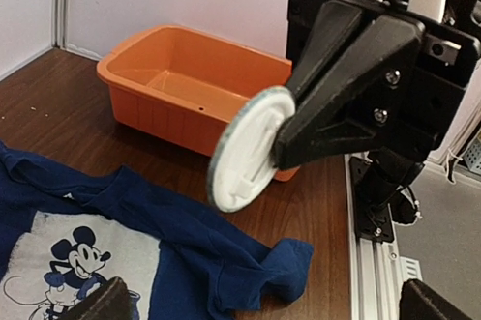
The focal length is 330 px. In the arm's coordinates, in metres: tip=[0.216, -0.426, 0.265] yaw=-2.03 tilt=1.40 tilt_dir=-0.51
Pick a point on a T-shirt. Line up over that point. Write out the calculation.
T-shirt: at (39, 232)
Spot straight below the gripper: below the picture
Error right in the picture ≈ -0.214 m
Error up in the picture ≈ 0.144 m
Picture right, in the arm's axes = (cos(yaw), sin(yaw)) = (cos(-2.03), sin(-2.03)) = (-0.443, -0.896)
Picture up, in the arm's axes = (-sin(yaw), cos(yaw)) = (0.896, -0.443)
Move = error right × picture right + error up × picture up = -0.214 × (-0.443, -0.896) + 0.144 × (0.896, -0.443) = (0.224, 0.128) m
Goal = tip + move = (0.216, -0.426) + (0.224, 0.128) = (0.440, -0.298) m
Distance to move = √(0.224² + 0.128²) = 0.258 m
Lined up already (within 0.02 m)? 0.258 ≥ 0.02, so no
